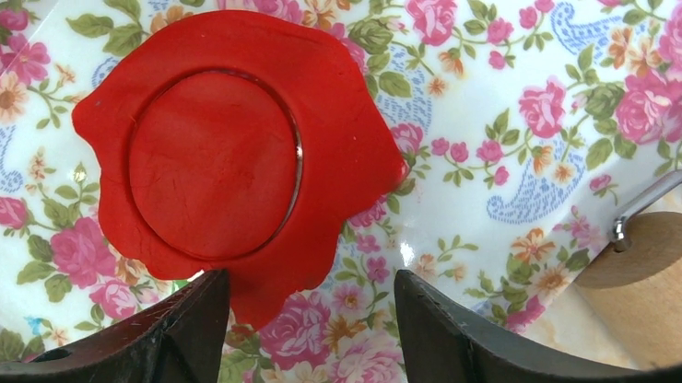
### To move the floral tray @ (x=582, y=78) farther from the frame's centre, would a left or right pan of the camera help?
Left.

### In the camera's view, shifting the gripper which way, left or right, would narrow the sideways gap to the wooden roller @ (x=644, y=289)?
Right.

